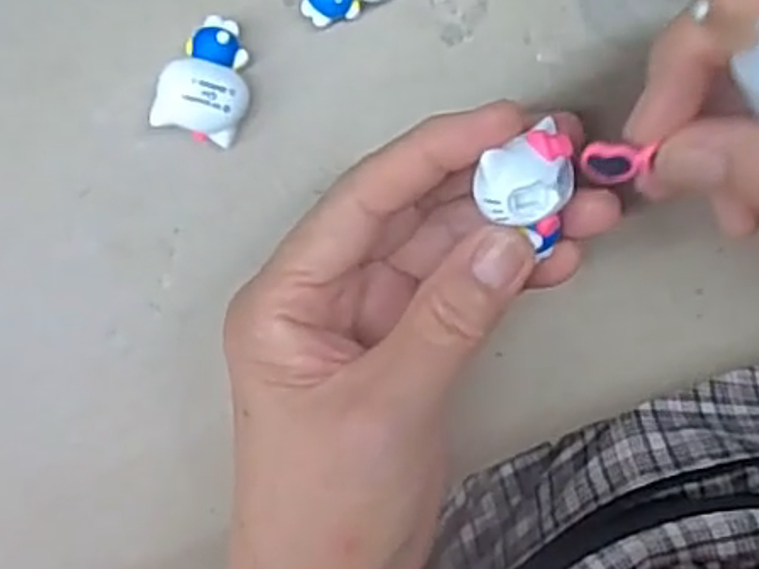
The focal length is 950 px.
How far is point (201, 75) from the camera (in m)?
0.27
